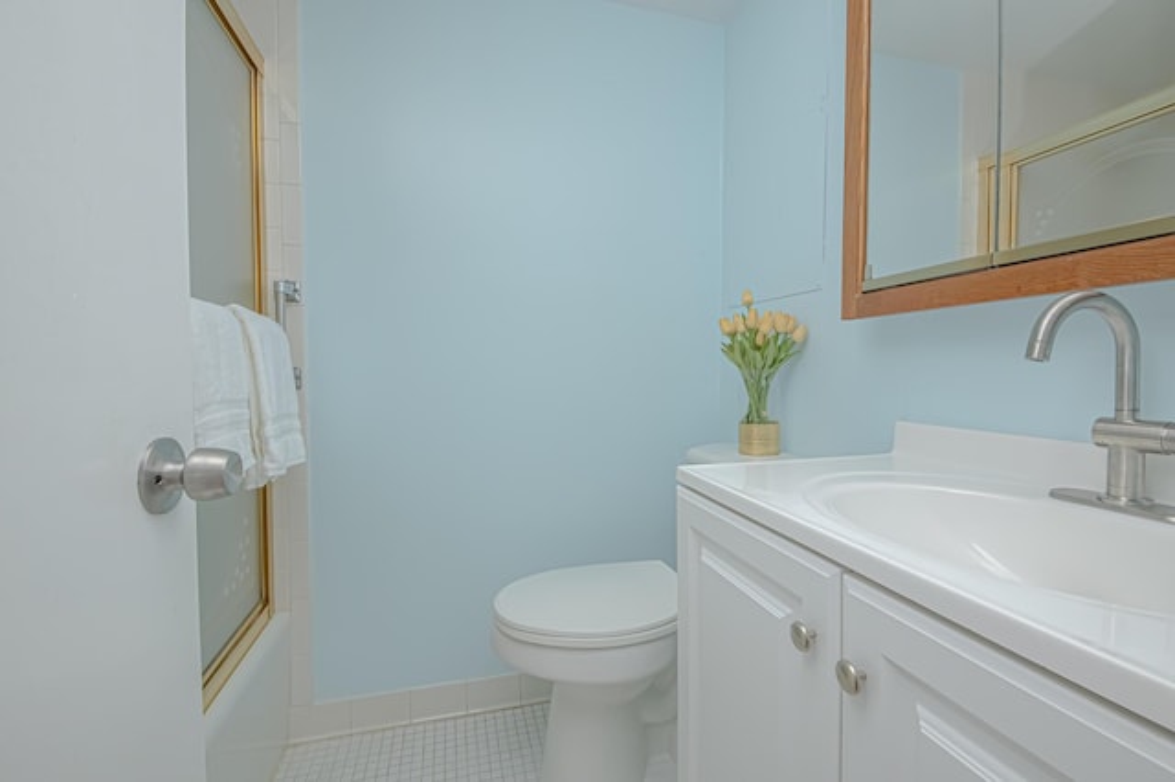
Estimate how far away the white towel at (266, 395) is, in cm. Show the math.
Opposite edges: (246, 308), (266, 483)
True size ≈ 36.2 cm
Apparent size = √((266 − 246)² + (483 − 308)²) = 176 px
Focal length ≈ 530 px
Distance = focal length × true size / apparent size = 530 × 36.2 / 176 = 109.0 cm
